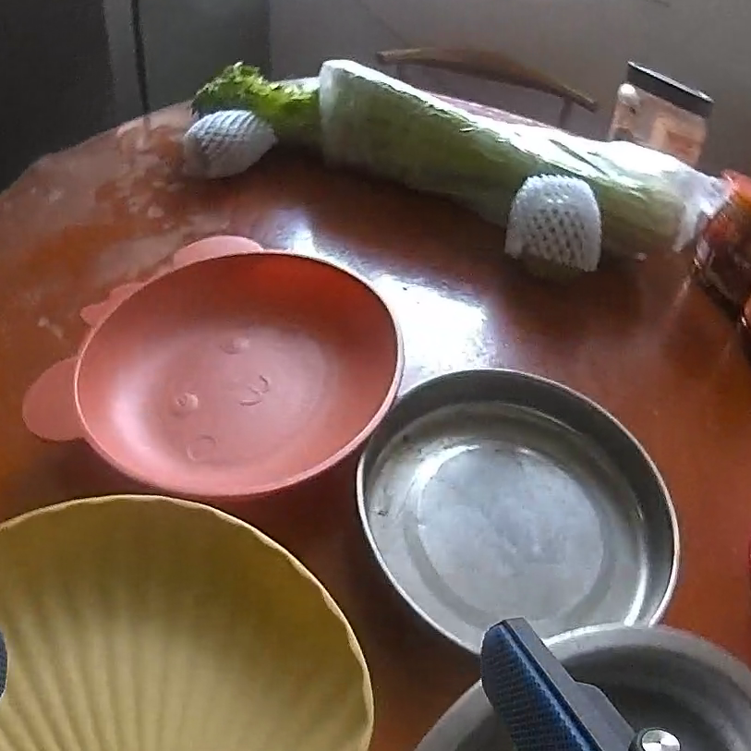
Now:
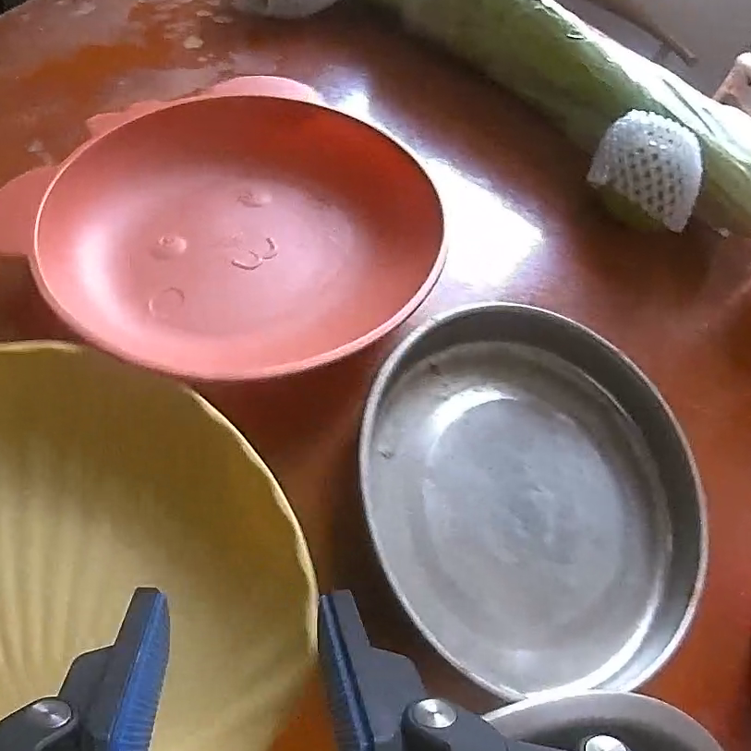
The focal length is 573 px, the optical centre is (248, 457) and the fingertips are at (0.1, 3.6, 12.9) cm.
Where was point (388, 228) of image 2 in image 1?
[350, 340]
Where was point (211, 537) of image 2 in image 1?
[275, 634]
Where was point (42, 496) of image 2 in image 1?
[125, 619]
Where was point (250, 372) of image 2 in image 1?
[279, 484]
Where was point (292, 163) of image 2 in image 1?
[260, 307]
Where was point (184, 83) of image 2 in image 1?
[156, 250]
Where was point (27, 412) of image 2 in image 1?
[106, 550]
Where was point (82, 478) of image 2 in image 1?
[159, 600]
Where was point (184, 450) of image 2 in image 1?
[242, 567]
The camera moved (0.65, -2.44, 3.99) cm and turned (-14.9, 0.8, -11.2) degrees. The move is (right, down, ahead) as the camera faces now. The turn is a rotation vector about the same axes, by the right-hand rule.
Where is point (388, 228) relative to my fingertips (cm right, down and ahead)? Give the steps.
In image 1: (350, 340)
Lens distortion: too large to triangulate
Depth: about 19.9 cm
Right of the camera: about 5.3 cm
Down from the camera: about -8.6 cm
From the fingertips = (right, down, depth) - fingertips = (5.3, -8.6, 19.9) - (0.1, 3.6, 12.9) = (5.2, -12.2, 7.0) cm
Between the fingers? no
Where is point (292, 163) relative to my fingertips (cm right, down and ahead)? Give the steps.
In image 1: (260, 307)
Lens distortion: too large to triangulate
Depth: about 21.3 cm
Right of the camera: about 1.8 cm
Down from the camera: about -12.1 cm
From the fingertips = (right, down, depth) - fingertips = (1.8, -12.1, 21.3) - (0.1, 3.6, 12.9) = (1.7, -15.7, 8.4) cm
Between the fingers? no
